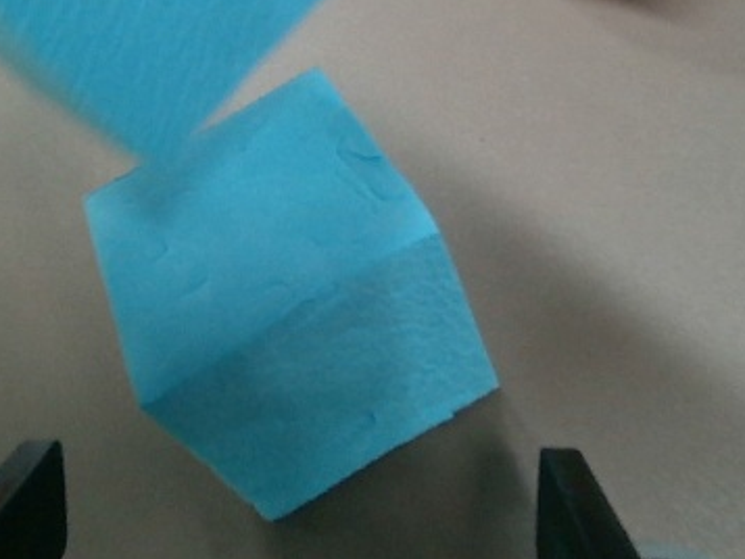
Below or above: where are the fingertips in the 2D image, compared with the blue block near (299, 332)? below
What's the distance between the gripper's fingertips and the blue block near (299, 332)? 3.4 cm
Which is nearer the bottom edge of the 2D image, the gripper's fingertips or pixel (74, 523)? pixel (74, 523)
